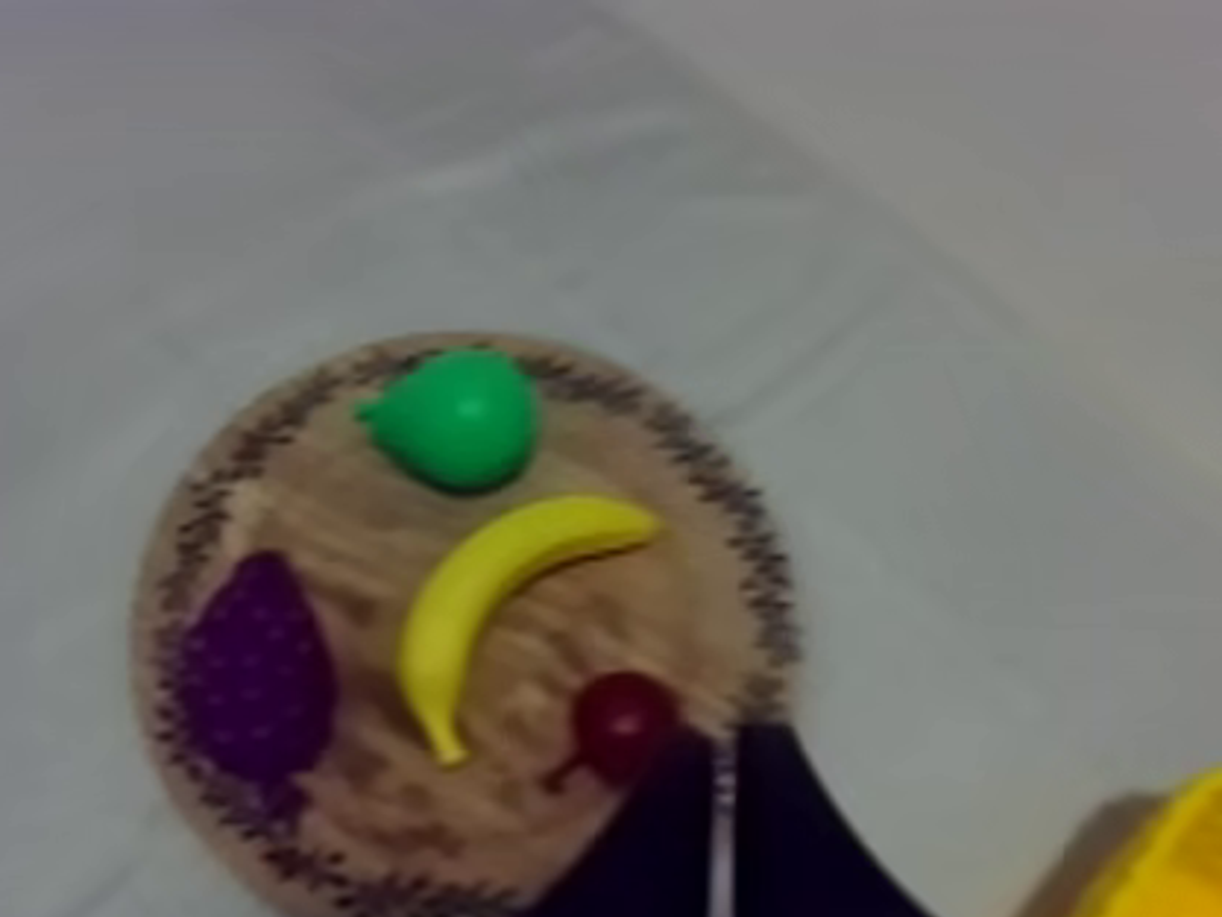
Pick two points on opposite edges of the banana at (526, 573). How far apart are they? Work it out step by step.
Physical size ≈ 12.5 cm
Edge pixels: (411, 709), (593, 495)
Size in pixels = √((593 − 411)² + (709 − 495)²) = 281 px
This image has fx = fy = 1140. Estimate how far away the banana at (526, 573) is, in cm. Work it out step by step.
Depth = focal length × physical size ÷ size in pixels = 1140 × 12.5 ÷ 281 = 50.7 cm
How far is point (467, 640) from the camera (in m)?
0.471
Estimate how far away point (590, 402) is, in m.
0.558
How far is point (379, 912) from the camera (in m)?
0.428
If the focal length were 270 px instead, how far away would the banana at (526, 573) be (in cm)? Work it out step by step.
Depth = focal length × physical size ÷ size in pixels = 270 × 12.5 ÷ 281 = 12.0 cm
